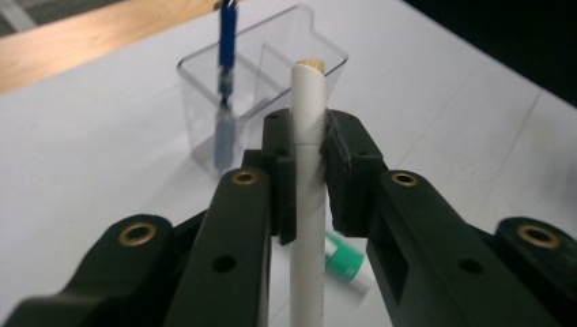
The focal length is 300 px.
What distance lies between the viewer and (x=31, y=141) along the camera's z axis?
24.4 centimetres

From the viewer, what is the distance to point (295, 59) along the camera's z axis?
0.277 metres

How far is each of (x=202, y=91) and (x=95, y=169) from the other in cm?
13.4

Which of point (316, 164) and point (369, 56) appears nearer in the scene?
point (316, 164)

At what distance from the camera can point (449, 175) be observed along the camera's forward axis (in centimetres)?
31.9

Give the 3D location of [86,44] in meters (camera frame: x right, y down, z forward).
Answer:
(-0.231, -0.136, 0.334)

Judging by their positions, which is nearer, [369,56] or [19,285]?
[19,285]

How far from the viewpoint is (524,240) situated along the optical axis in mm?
61

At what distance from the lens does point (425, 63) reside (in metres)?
0.419

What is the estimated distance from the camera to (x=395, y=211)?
6.8cm

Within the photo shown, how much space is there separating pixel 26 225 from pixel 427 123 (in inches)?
15.57

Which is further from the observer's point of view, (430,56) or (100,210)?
(430,56)

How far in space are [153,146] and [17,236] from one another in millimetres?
112

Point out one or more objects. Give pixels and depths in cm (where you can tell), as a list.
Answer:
- white pen (309, 179)
- organizer (272, 89)
- blue pen (225, 89): 21.4 cm

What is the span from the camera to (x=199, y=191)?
251mm

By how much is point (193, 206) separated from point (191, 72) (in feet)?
0.352

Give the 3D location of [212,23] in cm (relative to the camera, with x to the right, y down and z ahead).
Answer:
(-9.5, -17.5, 36.9)

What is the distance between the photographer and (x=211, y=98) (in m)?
0.176
